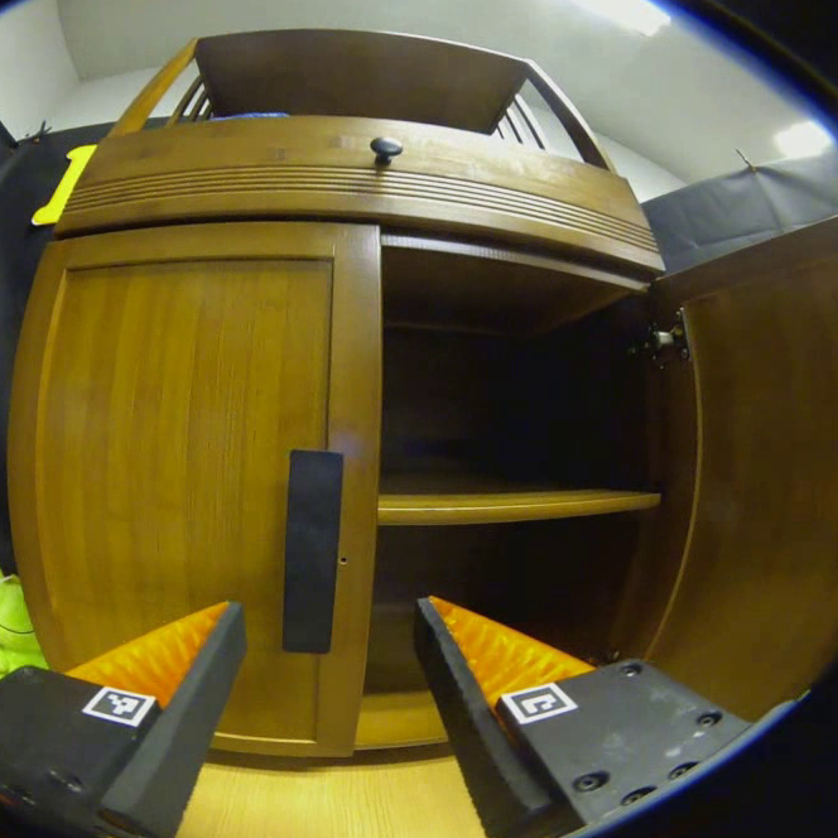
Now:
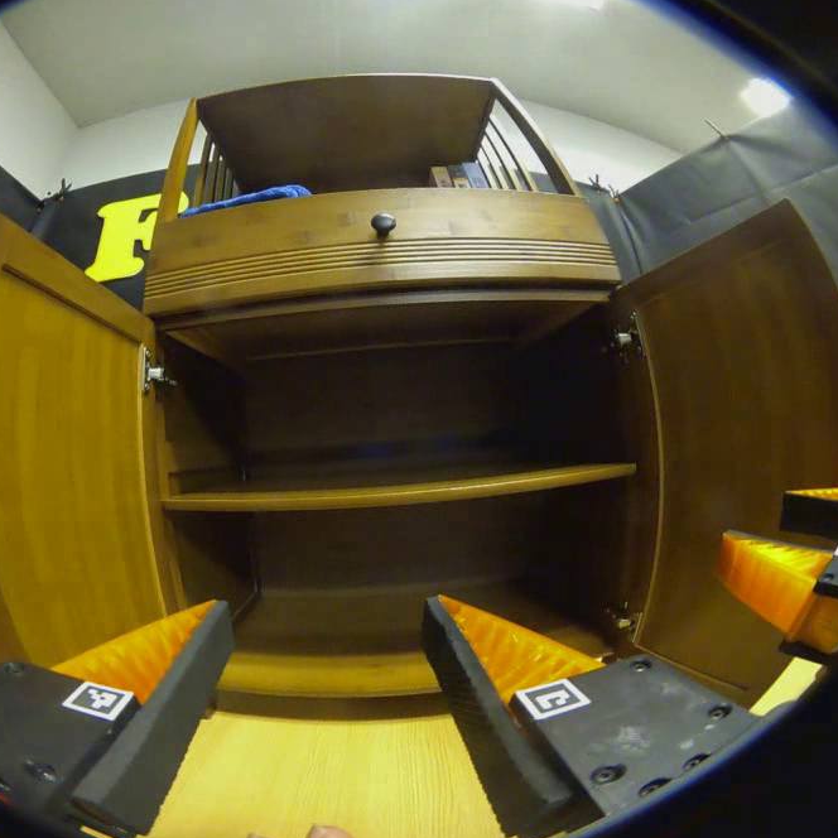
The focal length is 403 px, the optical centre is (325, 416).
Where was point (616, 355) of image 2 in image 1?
[649, 358]
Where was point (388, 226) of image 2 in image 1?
[391, 152]
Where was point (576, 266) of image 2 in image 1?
[614, 243]
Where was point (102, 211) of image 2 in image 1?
[72, 153]
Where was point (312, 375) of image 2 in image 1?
hidden
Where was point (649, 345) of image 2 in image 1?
[696, 348]
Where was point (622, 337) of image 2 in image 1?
[662, 337]
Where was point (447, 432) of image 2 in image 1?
[410, 432]
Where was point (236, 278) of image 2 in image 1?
[179, 193]
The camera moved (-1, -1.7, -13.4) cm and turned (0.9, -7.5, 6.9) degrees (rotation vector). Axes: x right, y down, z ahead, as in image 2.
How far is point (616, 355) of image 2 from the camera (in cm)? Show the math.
Match in image 1: (649, 358)
Lens distortion: too large to triangulate
Estimated depth ≈ 38.9 cm
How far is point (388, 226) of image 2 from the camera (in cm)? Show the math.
Match in image 1: (391, 152)
Lens distortion: too large to triangulate
Estimated depth ≈ 40.0 cm
